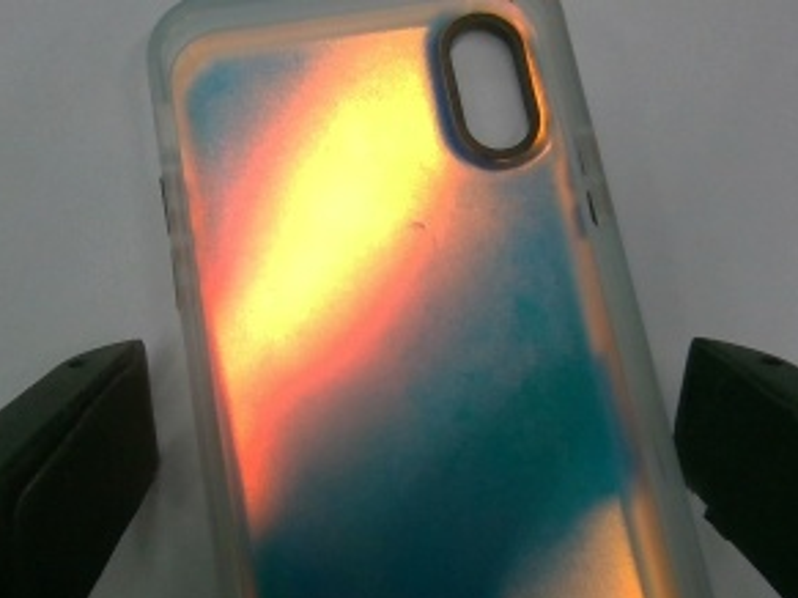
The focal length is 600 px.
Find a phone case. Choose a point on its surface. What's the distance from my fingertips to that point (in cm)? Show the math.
Where the fingertips would meet: at (405, 368), depth ≈ 11.4 cm
Phone case: at (445, 475), depth ≈ 10.1 cm
Ahead = object depth - fingertip depth = 10.1 - 11.4 = -1.3 cm
Right of the fingertips ≈ 0.6 cm
Down from the fingertips ≈ 1.7 cm
Total distance = sqrt(ahead^2 + right^2 + down^2) = sqrt((-1.3)^2 + 0.6^2 + 1.7^2) = 2.2 cm
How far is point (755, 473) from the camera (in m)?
0.074
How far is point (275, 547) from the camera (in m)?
0.097
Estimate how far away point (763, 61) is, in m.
0.119
